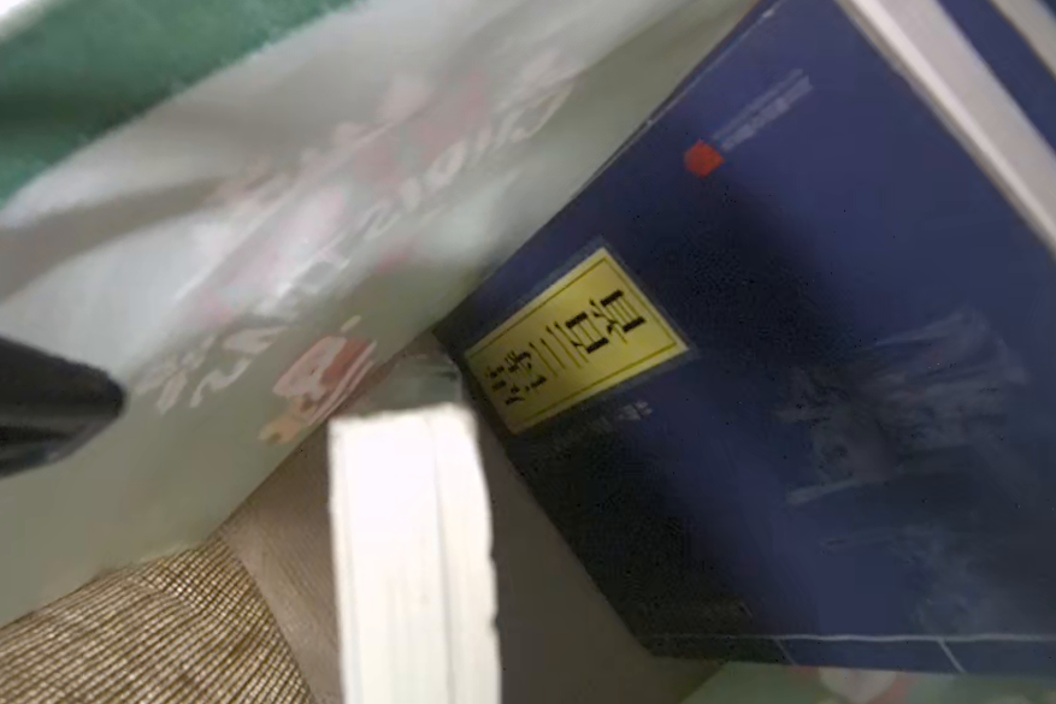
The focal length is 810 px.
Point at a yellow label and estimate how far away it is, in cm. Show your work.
Position in the image: (588, 337)
Edges: (533, 299), (601, 393)
Apparent span = sqrt((601 - 533)^2 + (393 - 299)^2) = 116 px
Physical span: about 3.0 cm
Depth = focal length * physical span / apparent span = 810 * 3.0 / 116 = 20.9 cm
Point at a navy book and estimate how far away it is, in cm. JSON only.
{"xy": [860, 408], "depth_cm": 16.5}
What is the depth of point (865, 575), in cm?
18.7
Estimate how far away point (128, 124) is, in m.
0.07
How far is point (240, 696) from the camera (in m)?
0.20
